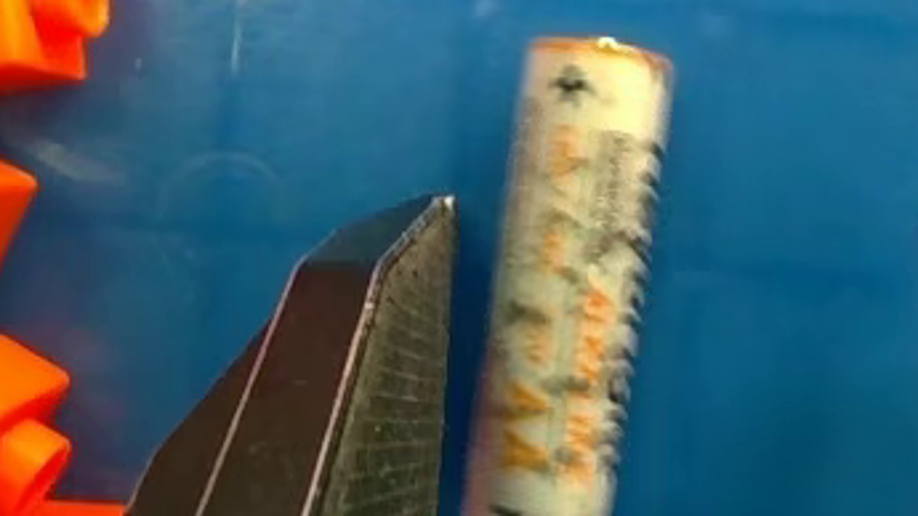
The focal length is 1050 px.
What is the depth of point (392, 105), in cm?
11.3
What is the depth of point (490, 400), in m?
0.104
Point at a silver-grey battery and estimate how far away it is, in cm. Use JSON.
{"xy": [573, 307], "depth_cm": 10.2}
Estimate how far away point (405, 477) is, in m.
0.081
